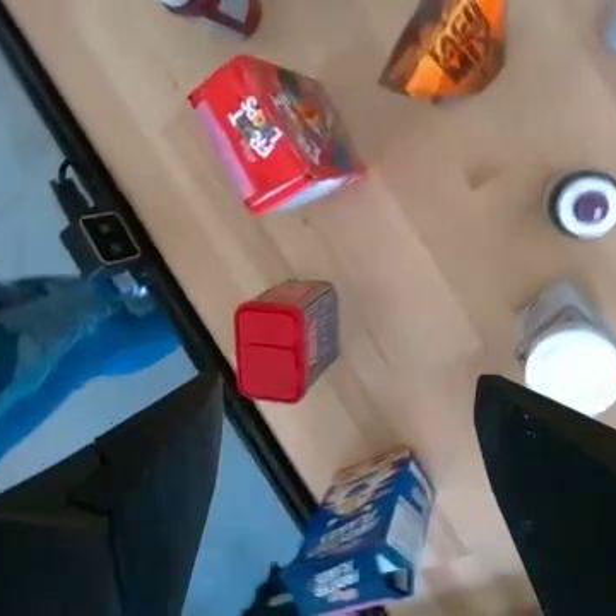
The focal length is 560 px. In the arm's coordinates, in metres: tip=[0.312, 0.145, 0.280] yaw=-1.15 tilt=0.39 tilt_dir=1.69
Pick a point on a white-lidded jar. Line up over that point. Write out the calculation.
White-lidded jar: pixel (568, 349)
Going straight down, the gripper lands at: (480, 233)
Offset right in the picture ≈ 0.053 m
Offset up in the picture ≈ -0.041 m
Picture right, in the arm's axes = (cos(yaw), sin(yaw)) = (cos(-1.15), sin(-1.15)) = (0.408, -0.913)
Picture up, in the arm's axes = (-sin(yaw), cos(yaw)) = (0.913, 0.408)
Move = offset right * picture right + offset up * picture up = 0.053 * (0.408, -0.913) + (-0.041) * (0.913, 0.408) = (-0.016, -0.065) m
Goal = tip + move = (0.312, 0.145) + (-0.016, -0.065) = (0.296, 0.080) m
Length of the move = sqrt((-0.016)^2 + (-0.065)^2) = 0.067 m
Already lined up (within 0.02 m)? 0.067 >= 0.02, so no
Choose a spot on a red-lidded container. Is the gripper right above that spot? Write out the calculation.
Red-lidded container: pixel (288, 322)
Going straight down, the gripper lands at: (480, 233)
Offset right in the picture ≈ -0.104 m
Offset up in the picture ≈ -0.050 m
Picture right, in the arm's axes = (cos(yaw), sin(yaw)) = (cos(-1.15), sin(-1.15)) = (0.408, -0.913)
Picture up, in the arm's axes = (-sin(yaw), cos(yaw)) = (0.913, 0.408)
Move = offset right * picture right + offset up * picture up = -0.104 * (0.408, -0.913) + (-0.050) * (0.913, 0.408) = (-0.088, 0.075) m
Goal = tip + move = (0.312, 0.145) + (-0.088, 0.075) = (0.224, 0.220) m
Length of the move = sqrt((-0.088)^2 + 0.075^2) = 0.116 m
Lined up (within 0.02 m)? 0.116 >= 0.02, so no
